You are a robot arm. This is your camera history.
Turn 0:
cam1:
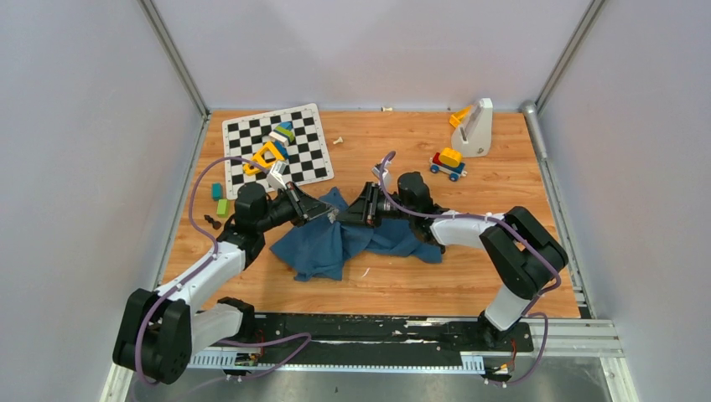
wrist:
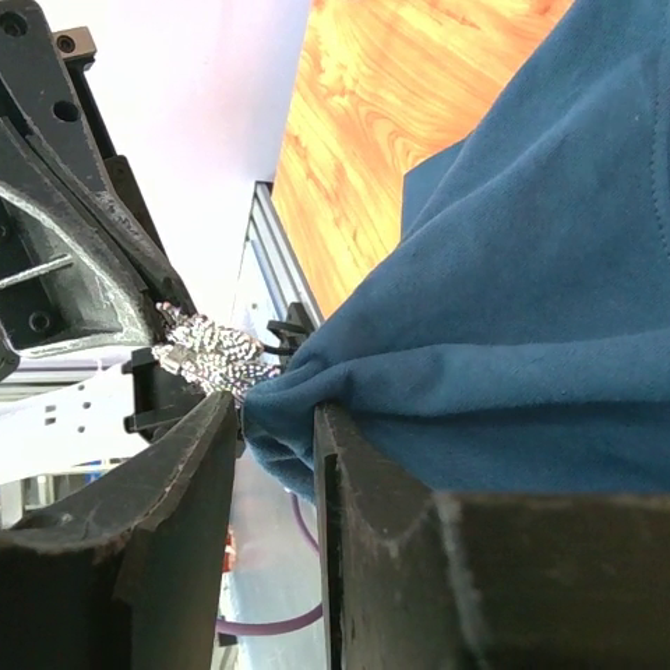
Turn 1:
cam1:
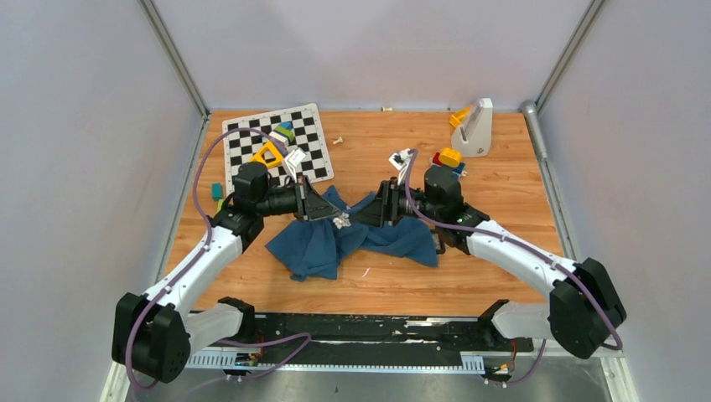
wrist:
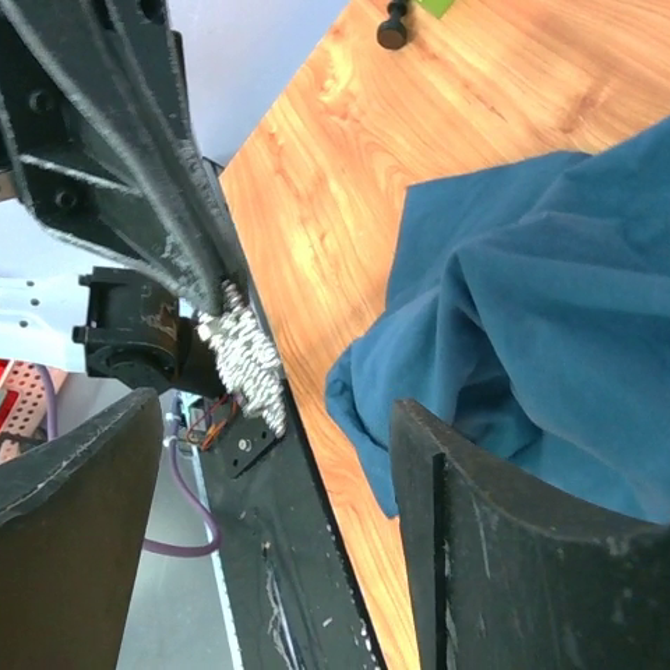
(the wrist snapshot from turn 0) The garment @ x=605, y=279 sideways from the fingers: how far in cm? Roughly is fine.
right by 8 centimetres
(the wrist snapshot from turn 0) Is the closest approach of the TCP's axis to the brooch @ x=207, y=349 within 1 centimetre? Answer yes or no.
no
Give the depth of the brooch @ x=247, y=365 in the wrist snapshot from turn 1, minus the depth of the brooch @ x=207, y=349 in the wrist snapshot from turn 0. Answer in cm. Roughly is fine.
2 centimetres
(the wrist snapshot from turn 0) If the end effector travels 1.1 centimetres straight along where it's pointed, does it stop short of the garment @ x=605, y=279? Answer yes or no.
yes
